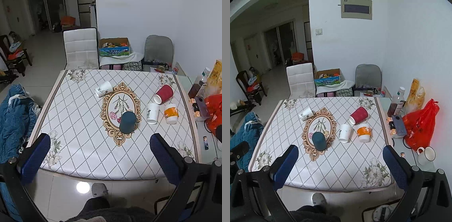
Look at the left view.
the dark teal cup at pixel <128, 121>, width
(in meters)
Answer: 0.064 m.
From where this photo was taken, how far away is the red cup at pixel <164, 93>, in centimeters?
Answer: 61.2 cm.
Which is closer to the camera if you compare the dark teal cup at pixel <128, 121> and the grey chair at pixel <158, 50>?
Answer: The dark teal cup.
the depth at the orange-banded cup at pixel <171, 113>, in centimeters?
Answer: 52.8 cm.
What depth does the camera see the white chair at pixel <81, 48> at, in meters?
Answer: 1.383 m.
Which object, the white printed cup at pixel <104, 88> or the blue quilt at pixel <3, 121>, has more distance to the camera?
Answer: The blue quilt.
